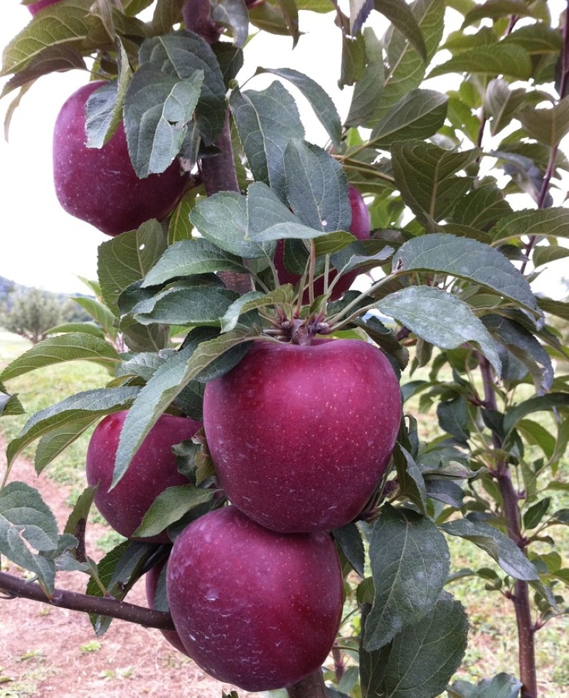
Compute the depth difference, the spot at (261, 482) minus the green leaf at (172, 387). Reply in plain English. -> That's about 0.055 m.
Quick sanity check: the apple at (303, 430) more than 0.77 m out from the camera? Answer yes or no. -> No
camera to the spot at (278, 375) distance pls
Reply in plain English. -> 0.388 m, roughly.
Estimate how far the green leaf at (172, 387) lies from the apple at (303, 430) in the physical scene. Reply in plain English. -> Estimated: 0.069 m.
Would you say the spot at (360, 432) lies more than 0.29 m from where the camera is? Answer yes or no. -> Yes
